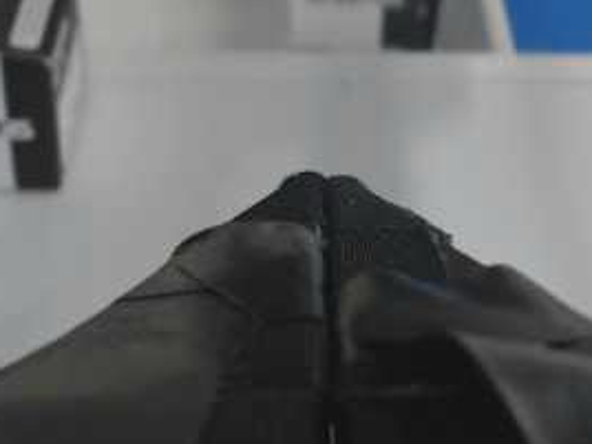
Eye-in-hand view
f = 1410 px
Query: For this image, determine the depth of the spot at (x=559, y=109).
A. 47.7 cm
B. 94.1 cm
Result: A
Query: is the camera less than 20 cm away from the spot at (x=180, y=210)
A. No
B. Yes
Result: A
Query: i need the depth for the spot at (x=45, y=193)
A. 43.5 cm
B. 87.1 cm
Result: A
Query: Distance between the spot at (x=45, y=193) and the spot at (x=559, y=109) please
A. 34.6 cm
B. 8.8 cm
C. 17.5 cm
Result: C
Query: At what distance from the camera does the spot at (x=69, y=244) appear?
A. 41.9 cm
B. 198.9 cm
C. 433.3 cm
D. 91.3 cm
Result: A
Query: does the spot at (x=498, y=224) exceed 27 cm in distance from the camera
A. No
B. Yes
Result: B
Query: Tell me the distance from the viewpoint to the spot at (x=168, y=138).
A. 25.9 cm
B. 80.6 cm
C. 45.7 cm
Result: C
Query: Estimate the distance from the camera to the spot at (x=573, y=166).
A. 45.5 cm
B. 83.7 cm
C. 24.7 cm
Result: A
